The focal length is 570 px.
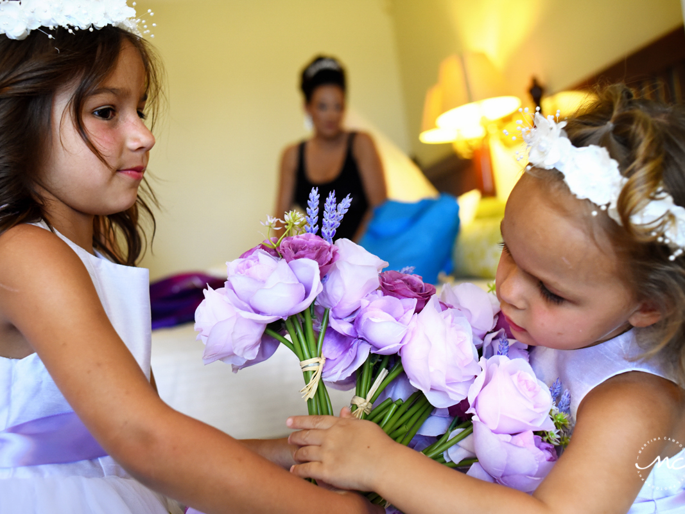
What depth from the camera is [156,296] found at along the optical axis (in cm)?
236

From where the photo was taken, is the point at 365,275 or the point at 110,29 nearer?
the point at 365,275

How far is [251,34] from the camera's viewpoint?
4.71m

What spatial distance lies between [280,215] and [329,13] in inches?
93.6

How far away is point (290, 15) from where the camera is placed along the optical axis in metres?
4.73

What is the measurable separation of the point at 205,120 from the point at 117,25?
395 centimetres

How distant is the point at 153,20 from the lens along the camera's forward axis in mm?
4733

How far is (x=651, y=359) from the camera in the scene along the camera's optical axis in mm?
727

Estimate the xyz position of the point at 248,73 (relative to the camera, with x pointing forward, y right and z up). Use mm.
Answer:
(4697, -786, 1526)

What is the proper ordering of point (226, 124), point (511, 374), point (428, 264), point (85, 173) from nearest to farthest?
point (511, 374) < point (85, 173) < point (428, 264) < point (226, 124)

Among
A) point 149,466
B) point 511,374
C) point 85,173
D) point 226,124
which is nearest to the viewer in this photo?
point 149,466

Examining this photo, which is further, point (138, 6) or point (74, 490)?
point (138, 6)

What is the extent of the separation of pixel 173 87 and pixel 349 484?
4.59 m

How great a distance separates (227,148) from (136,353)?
13.4 ft

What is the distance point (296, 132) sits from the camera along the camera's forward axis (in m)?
4.75

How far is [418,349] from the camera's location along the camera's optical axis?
0.64 metres

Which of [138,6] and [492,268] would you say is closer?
[492,268]

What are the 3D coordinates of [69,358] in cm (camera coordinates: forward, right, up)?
(59, -29, -11)

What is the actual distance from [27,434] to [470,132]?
284 cm

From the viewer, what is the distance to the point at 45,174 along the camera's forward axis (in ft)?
2.73

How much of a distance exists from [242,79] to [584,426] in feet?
14.8

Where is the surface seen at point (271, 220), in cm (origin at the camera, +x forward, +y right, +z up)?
(64, -8, 4)

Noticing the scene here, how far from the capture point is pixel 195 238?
477 centimetres
